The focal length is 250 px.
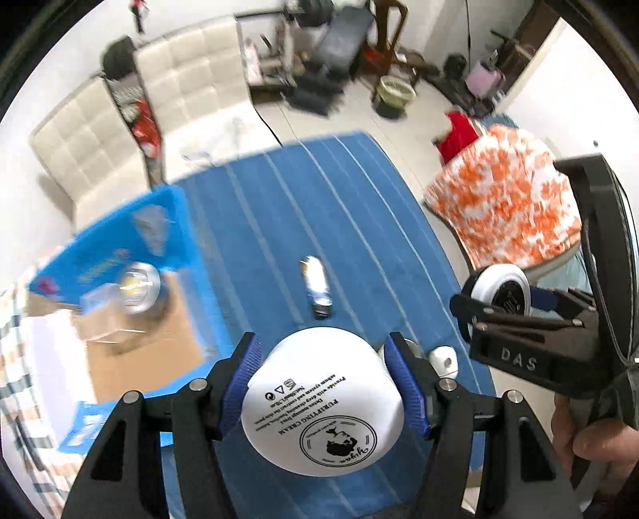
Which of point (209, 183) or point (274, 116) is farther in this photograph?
point (274, 116)

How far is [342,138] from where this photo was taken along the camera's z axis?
16.25 inches

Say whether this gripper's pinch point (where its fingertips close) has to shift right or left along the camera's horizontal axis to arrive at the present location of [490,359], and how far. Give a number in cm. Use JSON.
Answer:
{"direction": "right", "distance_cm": 9.2}

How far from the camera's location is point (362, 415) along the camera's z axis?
0.079 meters

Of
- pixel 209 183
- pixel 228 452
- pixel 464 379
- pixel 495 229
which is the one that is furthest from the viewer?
pixel 495 229

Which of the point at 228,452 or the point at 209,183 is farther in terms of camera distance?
the point at 209,183

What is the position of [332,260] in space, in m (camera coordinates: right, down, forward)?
(0.014, -0.015, 0.342)

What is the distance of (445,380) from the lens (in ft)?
0.242

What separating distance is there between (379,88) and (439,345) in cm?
168.3

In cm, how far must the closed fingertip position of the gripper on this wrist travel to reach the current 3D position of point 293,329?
18.6

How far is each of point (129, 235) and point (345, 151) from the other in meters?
0.371

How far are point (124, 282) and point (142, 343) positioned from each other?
0.317 feet

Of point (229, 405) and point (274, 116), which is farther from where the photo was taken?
point (274, 116)

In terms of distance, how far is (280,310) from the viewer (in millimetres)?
313

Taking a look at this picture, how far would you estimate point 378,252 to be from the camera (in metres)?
0.355

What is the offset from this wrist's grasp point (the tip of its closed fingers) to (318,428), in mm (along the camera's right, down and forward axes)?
(-1, 24, -52)

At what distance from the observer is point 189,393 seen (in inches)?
2.60

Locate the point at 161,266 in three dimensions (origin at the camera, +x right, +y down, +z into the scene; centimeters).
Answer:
(-22.6, -0.8, 29.1)

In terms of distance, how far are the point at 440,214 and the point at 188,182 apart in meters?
0.725

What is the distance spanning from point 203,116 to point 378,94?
1242 millimetres

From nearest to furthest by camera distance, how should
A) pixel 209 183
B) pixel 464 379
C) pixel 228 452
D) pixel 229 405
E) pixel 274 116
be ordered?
pixel 229 405 → pixel 228 452 → pixel 464 379 → pixel 209 183 → pixel 274 116

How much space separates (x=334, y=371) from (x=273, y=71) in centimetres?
219.4

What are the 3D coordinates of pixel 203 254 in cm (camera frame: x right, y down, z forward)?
(-17.0, -2.4, 32.0)

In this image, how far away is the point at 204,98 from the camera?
694 mm

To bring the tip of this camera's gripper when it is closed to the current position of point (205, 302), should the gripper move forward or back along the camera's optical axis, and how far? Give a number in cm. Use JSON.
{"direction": "forward", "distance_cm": 6.8}

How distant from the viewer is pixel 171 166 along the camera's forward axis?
68.9 cm

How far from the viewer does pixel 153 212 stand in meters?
0.230
